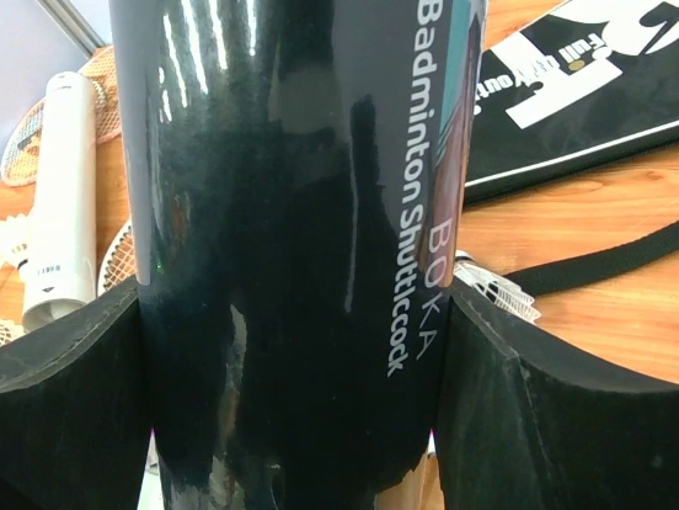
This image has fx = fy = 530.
From this vantage point, how far off is the black tube located at (299, 22) (inches)? Round it.
Answer:
3 inches
